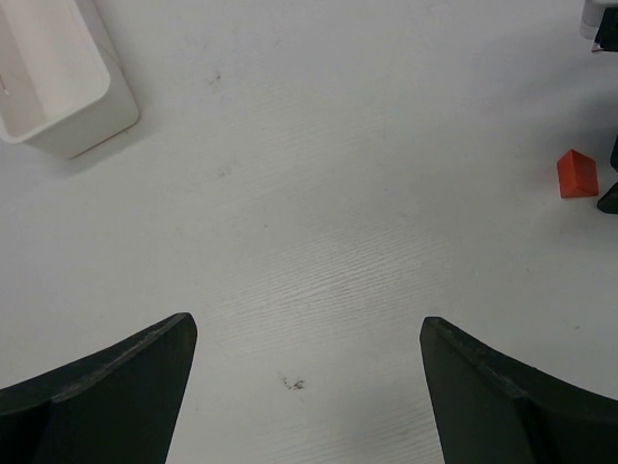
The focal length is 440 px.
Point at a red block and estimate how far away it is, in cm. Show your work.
Pixel: (577, 174)
Edge pixels: (574, 149), (580, 198)
Apparent size = √((580 − 574)² + (198 − 149)²) = 49 px
Actual size ≈ 3.7 cm
Depth = focal length × actual size / apparent size = 440 × 3.7 / 49 = 33.2 cm
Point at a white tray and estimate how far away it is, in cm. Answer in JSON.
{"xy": [38, 67], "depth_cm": 40.4}
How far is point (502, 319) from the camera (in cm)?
32.2
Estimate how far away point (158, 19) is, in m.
0.397
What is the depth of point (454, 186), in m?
0.340
